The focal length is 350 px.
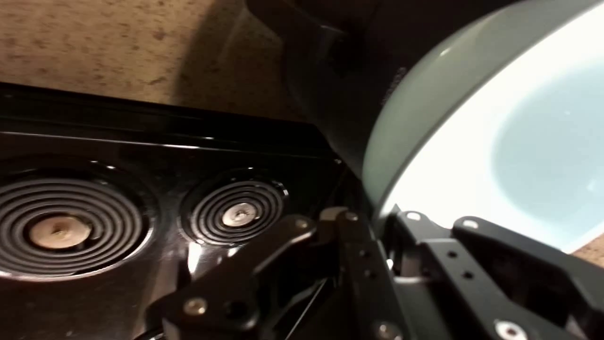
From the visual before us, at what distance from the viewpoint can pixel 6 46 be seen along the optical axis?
350 millimetres

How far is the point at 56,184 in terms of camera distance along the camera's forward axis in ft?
1.328

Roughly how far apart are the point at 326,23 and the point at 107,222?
0.384 metres

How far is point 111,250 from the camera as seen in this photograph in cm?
50.4

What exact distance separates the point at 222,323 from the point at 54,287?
0.573 metres

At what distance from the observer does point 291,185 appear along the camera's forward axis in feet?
1.841

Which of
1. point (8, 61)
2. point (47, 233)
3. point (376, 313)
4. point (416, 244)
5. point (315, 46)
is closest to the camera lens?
point (376, 313)

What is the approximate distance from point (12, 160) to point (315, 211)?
0.432 m

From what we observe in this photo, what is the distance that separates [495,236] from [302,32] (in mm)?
259

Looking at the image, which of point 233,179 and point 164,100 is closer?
point 164,100

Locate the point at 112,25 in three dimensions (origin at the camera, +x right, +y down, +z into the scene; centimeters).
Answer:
(-20.7, -15.7, 37.4)

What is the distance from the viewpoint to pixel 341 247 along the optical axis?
10.5 cm

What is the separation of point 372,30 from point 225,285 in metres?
0.278

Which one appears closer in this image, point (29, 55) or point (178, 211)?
point (29, 55)

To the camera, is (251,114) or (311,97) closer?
(311,97)

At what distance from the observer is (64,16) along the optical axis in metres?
0.352

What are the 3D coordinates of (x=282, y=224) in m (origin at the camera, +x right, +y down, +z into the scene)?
(-0.008, 0.019, 0.122)

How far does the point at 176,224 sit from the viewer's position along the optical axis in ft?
1.711

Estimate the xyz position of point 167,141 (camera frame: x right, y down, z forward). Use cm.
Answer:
(-17.1, -3.7, 43.4)

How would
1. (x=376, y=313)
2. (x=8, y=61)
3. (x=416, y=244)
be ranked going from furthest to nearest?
(x=8, y=61)
(x=416, y=244)
(x=376, y=313)

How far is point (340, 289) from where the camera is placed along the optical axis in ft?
0.309

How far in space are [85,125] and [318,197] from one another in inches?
14.29

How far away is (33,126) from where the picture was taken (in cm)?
35.8
